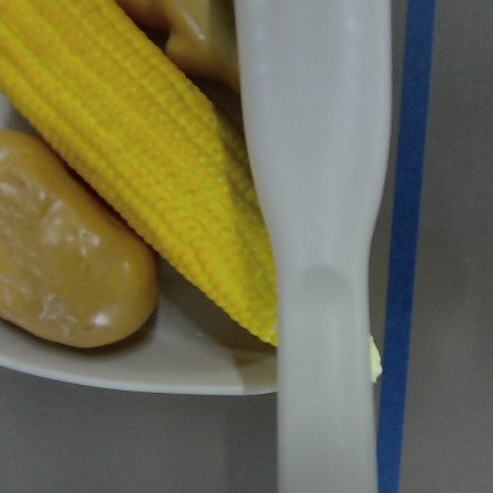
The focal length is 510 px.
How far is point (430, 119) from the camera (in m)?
0.19
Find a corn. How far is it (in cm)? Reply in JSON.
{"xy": [71, 61], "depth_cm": 16.2}
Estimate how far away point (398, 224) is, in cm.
19.9
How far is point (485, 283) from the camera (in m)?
0.20
